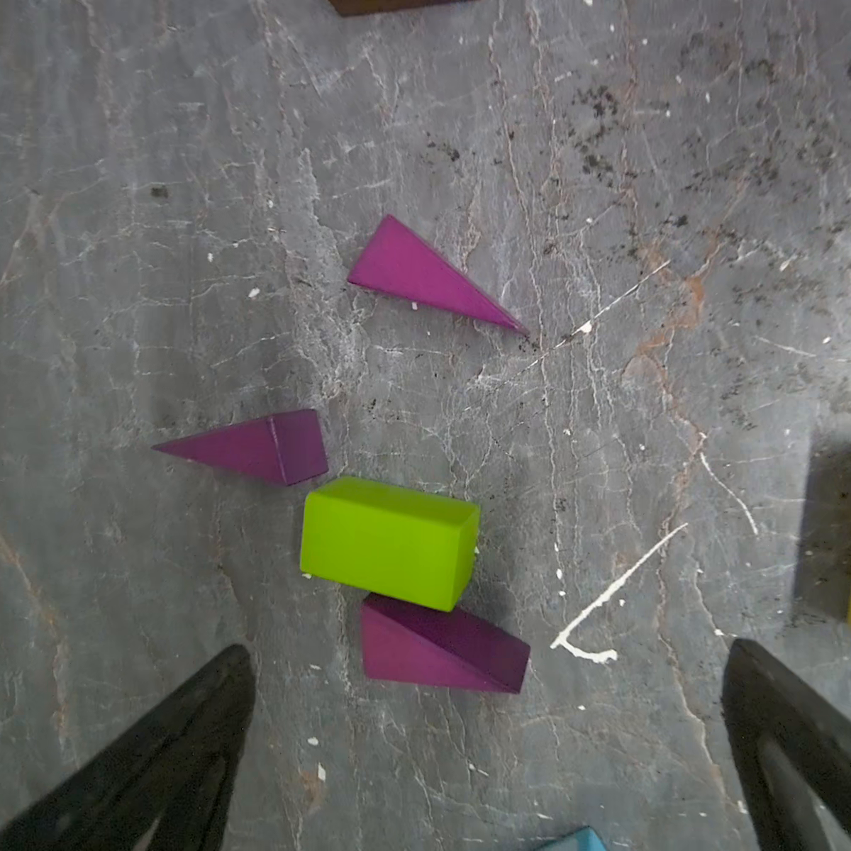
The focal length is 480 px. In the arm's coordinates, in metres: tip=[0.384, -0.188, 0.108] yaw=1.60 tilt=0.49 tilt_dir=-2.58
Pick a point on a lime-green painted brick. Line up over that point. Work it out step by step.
Lime-green painted brick: pixel (388, 540)
Spot straight below the gripper: (551, 532)
Error right in the image ≈ -0.054 m
Error up in the image ≈ 0.003 m
Image right, in the arm's axes = (cos(yaw), sin(yaw)) = (cos(1.60), sin(1.60)) = (-0.029, 1.000)
Image up, in the arm's axes = (-sin(yaw), cos(yaw)) = (-1.000, -0.029)
Move = error right × image right + error up × image up = -0.054 × (-0.029, 1.000) + 0.003 × (-1.000, -0.029) = (-0.001, -0.054) m
Target = tip + move = (0.384, -0.188) + (-0.001, -0.054) = (0.383, -0.242) m
Length of the move = √((-0.001)² + (-0.054)²) = 0.054 m
Lined up before moving (within 0.02 m)? 0.054 ≥ 0.02, so no
